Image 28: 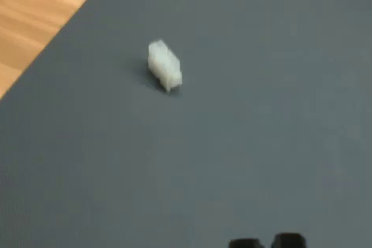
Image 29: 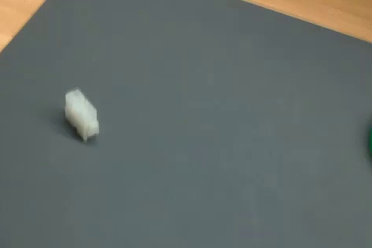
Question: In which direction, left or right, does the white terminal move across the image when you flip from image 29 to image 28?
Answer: right

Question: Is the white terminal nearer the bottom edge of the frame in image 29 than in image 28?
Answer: yes

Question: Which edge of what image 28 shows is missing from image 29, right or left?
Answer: left

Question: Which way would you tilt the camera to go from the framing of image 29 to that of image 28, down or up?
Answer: down

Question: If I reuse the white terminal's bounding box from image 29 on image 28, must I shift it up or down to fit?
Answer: up

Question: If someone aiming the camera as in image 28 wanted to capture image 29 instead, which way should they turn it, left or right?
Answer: right

